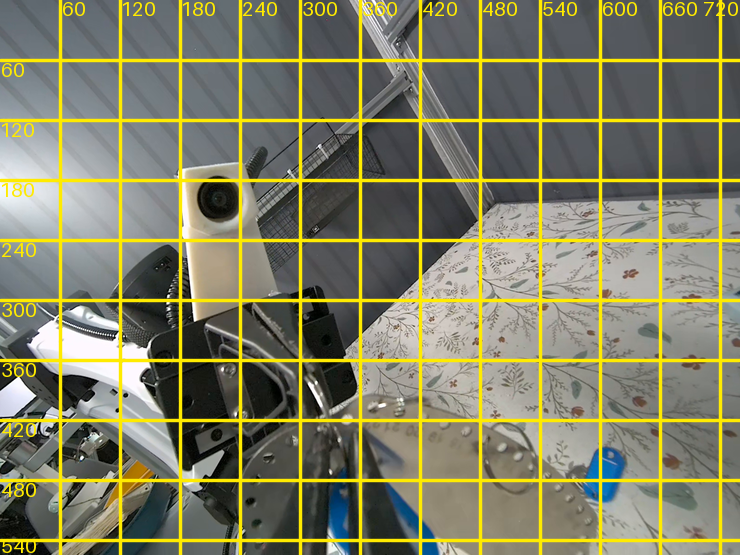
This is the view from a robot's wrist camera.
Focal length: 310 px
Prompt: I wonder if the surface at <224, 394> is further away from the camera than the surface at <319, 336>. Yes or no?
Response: No.

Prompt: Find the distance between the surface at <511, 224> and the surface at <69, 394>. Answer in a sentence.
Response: That's roughly 32.0 inches.

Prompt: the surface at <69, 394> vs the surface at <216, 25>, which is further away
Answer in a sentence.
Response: That would be the surface at <216, 25>.

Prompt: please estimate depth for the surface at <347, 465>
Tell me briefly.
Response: Roughly 3.3 inches.

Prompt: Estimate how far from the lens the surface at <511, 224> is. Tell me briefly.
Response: 28.3 inches or so.

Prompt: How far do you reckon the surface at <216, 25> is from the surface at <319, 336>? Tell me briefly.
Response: Somewhere around 29.1 inches.

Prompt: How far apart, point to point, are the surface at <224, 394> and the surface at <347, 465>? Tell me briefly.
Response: Best guess: 3.4 inches.

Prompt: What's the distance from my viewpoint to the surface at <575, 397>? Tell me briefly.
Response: Somewhere near 14.8 inches.

